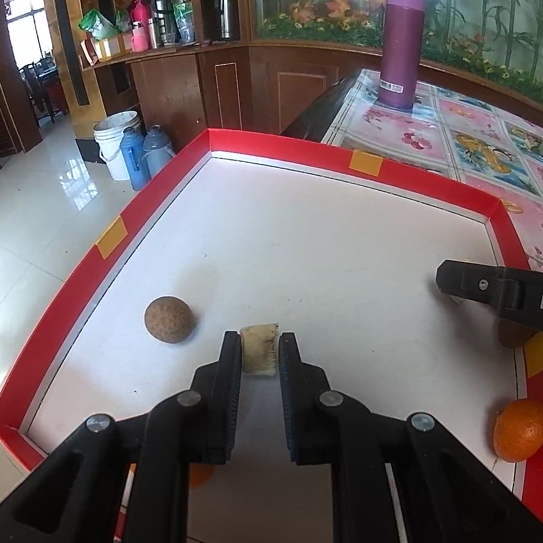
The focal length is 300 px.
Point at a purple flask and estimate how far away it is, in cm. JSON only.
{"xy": [401, 44], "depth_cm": 32.6}
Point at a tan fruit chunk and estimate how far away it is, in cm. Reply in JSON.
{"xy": [259, 357], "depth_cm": 12.2}
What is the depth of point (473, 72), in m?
0.852
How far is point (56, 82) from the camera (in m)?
2.685
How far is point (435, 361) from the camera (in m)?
0.131
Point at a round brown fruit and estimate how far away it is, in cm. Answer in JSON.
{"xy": [169, 319], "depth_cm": 12.8}
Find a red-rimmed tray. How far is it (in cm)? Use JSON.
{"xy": [365, 162], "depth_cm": 21.6}
